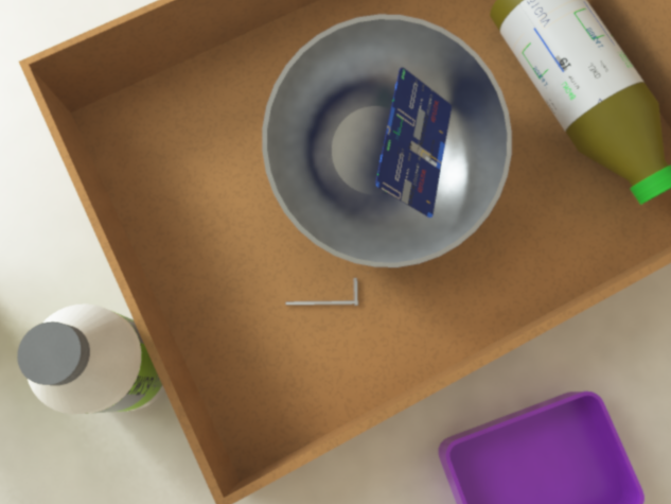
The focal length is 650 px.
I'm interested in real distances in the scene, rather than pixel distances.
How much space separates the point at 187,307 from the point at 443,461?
19.7 cm

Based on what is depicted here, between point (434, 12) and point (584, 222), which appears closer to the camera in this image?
point (584, 222)

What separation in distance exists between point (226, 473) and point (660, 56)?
1.328 ft

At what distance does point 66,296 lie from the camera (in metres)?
0.450

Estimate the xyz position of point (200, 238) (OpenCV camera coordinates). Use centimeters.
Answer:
(-9.5, -1.0, 45.8)

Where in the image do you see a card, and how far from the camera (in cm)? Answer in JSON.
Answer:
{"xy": [415, 143], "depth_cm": 41.9}

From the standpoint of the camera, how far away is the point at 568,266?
1.506 ft

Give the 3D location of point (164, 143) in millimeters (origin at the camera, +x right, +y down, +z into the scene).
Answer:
(-125, -79, 473)

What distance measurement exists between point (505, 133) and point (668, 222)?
15.0 cm

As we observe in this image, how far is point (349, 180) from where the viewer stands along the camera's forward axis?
46.0 centimetres

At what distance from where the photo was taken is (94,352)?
0.327m

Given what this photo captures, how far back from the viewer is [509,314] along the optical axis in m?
0.451

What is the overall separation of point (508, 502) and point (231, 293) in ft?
0.744

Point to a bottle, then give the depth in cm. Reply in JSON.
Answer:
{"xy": [89, 362], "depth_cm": 32.4}

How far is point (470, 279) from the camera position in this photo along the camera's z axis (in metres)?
0.455

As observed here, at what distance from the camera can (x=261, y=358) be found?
441 mm

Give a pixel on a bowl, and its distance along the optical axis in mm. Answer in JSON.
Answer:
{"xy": [348, 133], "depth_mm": 458}

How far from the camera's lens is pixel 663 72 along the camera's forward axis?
0.463m
